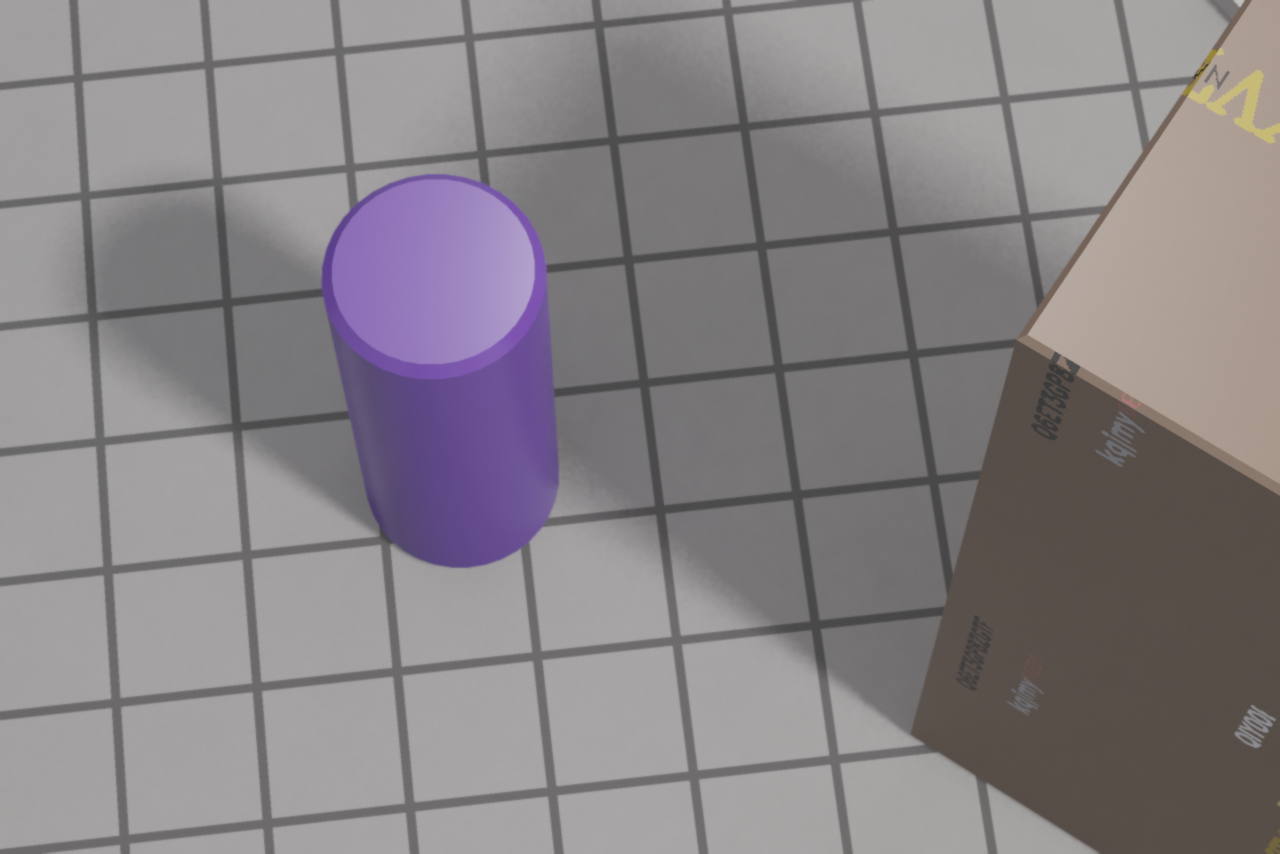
distant one of the cylinder seen at (446, 366), the point at (1084, 315) ... the cylinder seen at (446, 366)
depth at the point at (1030, 518) ... 39.2 cm
depth at the point at (386, 89) ... 53.2 cm
the point at (998, 721) depth from viewpoint ... 46.2 cm
the point at (1070, 502) camera distance ... 38.1 cm
measured depth of the point at (316, 337) ... 51.6 cm
